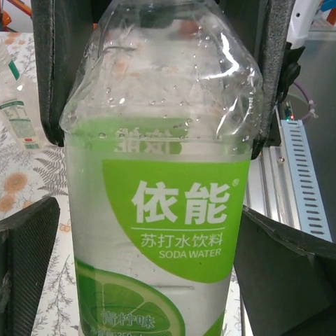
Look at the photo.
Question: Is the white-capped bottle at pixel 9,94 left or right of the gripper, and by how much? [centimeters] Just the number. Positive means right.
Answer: -19.3

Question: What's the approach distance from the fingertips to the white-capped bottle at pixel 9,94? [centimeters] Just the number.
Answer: 26.0

